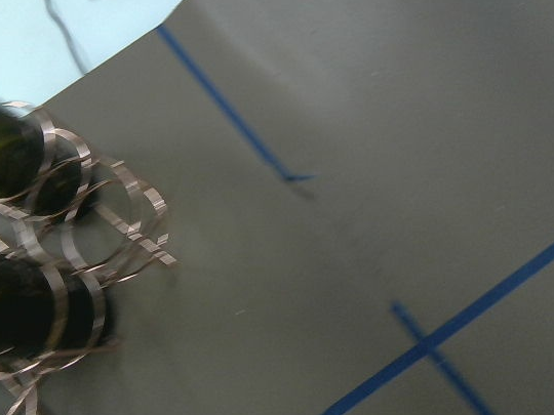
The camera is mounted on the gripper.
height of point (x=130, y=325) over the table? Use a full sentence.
Point (x=130, y=325) is 0.000m above the table.
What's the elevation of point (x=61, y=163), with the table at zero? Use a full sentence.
Measured up from the table, point (x=61, y=163) is at 0.020m.
